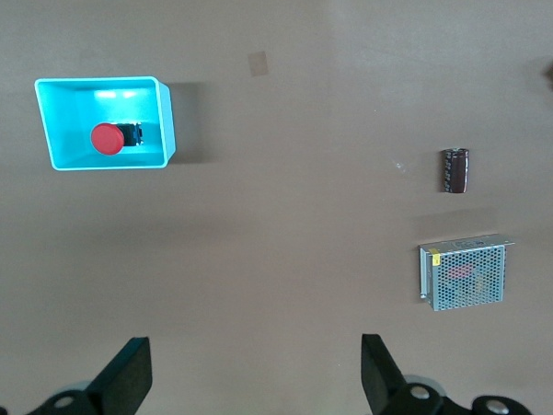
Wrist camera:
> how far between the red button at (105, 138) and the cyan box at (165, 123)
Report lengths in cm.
about 7.1 cm
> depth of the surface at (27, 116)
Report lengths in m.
about 0.491 m
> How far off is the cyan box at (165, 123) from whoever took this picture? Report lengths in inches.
about 17.4 in
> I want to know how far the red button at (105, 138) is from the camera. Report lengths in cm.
about 42.0 cm
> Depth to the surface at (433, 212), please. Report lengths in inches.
about 21.3 in
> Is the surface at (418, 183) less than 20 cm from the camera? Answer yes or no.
no
